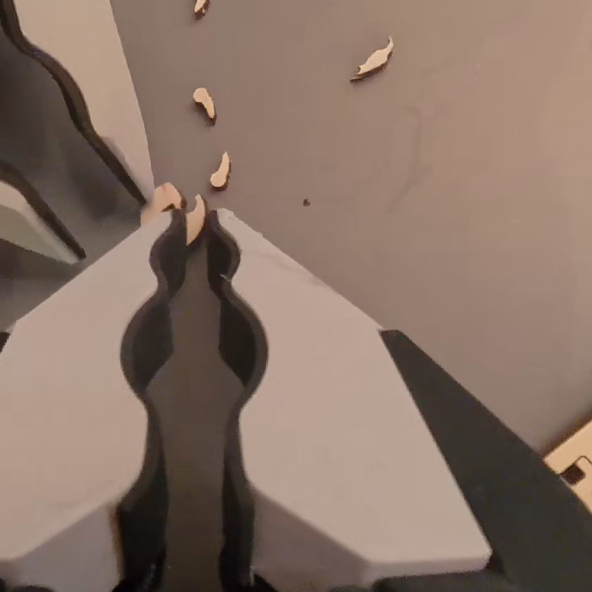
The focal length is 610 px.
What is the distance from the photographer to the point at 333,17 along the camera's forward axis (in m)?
0.163

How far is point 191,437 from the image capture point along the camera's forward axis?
5.95 inches

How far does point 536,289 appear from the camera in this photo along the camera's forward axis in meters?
0.150

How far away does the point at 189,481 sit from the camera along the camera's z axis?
150 millimetres

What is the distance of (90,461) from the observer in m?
0.071

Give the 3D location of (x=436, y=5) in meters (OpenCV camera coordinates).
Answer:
(0.033, -0.073, 0.161)

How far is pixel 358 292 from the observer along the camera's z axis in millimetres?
153

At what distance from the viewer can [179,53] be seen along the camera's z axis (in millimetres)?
165

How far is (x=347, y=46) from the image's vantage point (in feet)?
0.530

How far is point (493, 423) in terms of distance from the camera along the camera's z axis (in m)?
0.086
